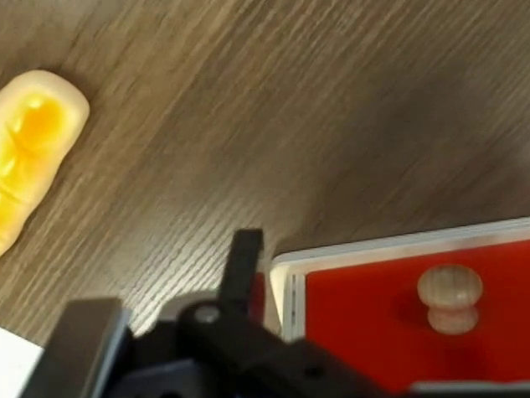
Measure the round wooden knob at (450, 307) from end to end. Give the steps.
Real size ≈ 2.6 cm
Opposite edges: (450, 265), (450, 333)
Size in pixels = 333 - 265 = 68 px
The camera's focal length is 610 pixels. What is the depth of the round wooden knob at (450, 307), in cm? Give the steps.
Distance from the camera = focal length * real size / size in pixels = 610 * 2.6 / 68 = 23.3 cm
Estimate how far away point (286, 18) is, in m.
0.235
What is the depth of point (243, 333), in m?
0.108
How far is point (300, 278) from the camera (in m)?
0.270
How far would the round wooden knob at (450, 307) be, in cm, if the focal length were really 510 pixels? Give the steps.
Distance from the camera = focal length * real size / size in pixels = 510 * 2.6 / 68 = 19.5 cm
